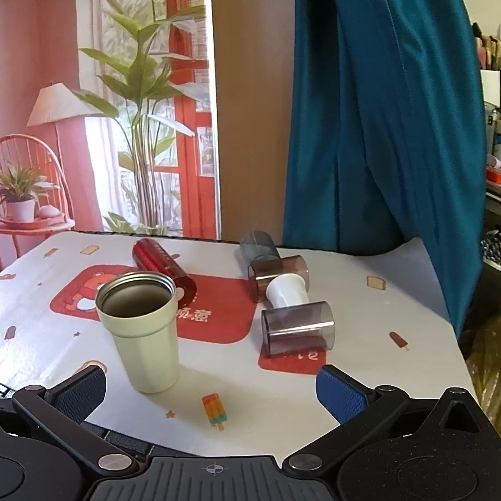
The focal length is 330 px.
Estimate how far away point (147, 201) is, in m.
0.93
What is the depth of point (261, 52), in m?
0.55
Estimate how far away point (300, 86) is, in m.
0.49
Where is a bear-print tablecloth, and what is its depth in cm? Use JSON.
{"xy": [23, 309], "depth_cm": 53.7}
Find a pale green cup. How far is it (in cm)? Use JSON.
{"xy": [144, 331], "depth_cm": 31.8}
